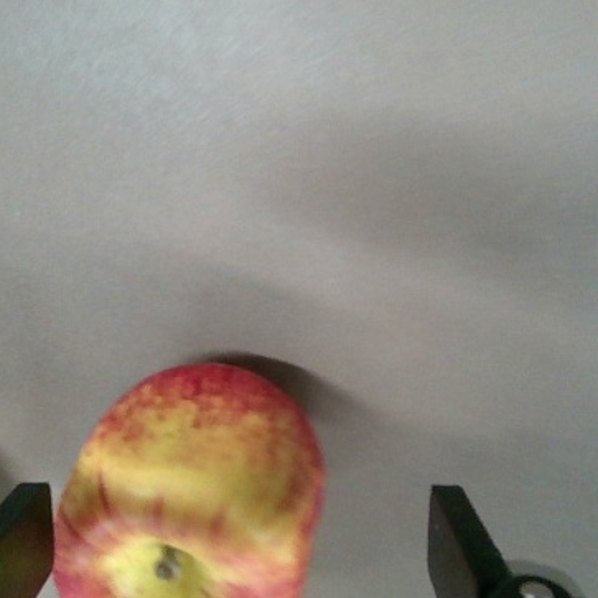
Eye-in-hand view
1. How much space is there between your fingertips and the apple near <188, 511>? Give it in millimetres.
I'd put it at 28 millimetres.
